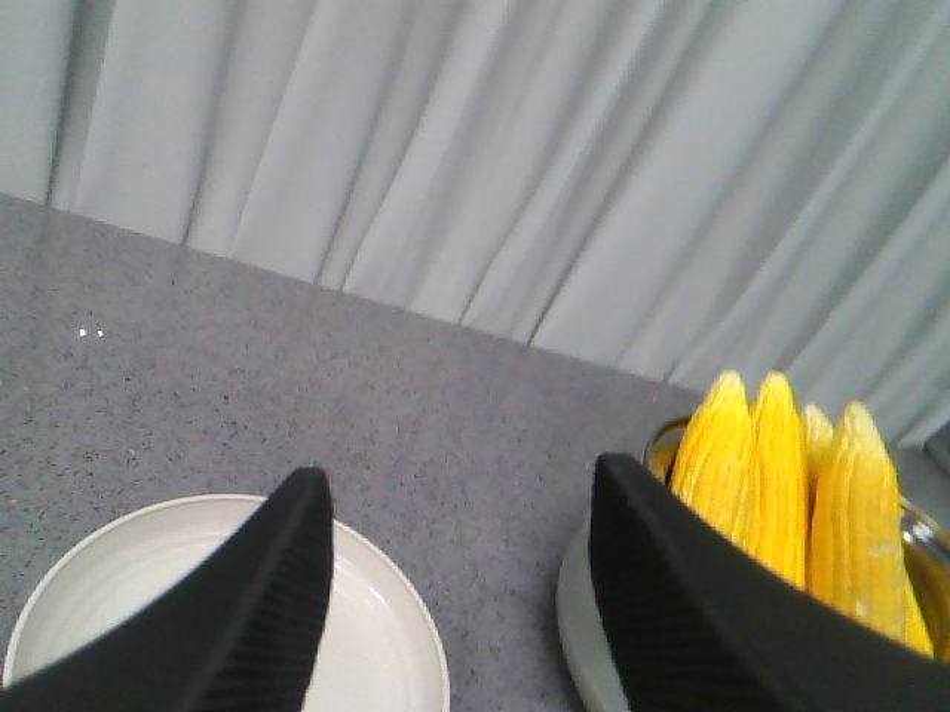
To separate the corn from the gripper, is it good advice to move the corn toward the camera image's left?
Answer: No.
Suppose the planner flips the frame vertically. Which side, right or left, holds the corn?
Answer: Right.
